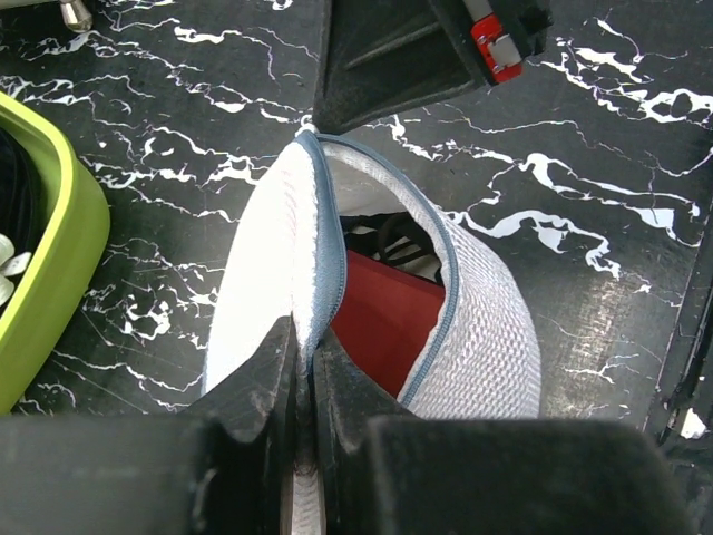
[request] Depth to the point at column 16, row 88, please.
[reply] 43.6 centimetres.
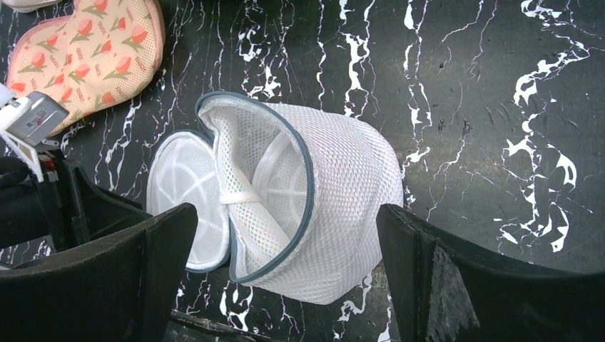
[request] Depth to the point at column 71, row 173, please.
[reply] 27.6 centimetres.
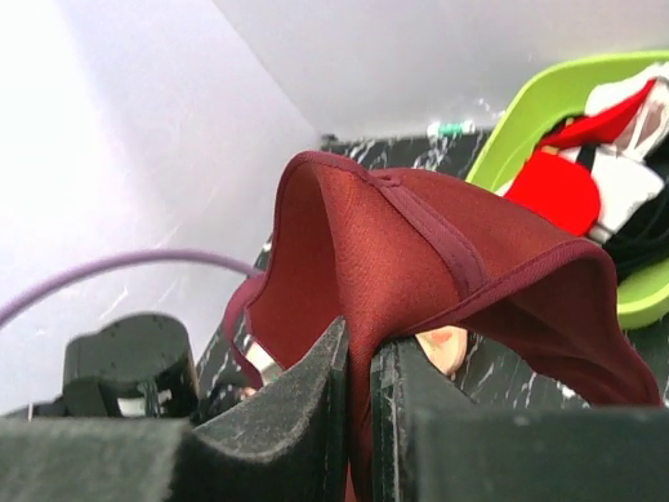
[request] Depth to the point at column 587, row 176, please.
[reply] 51.4 centimetres.
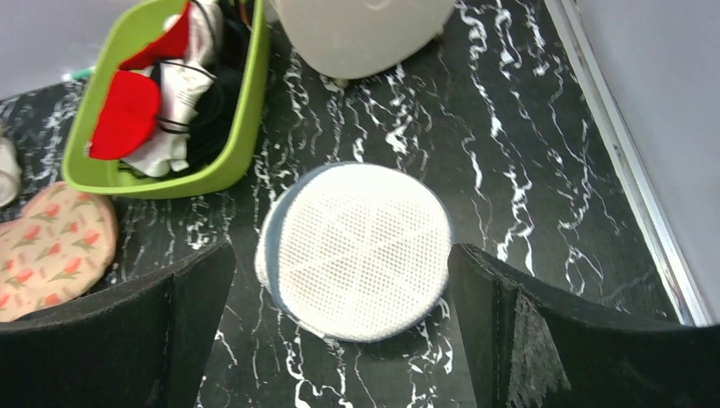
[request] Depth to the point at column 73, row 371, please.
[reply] 6.3 centimetres.
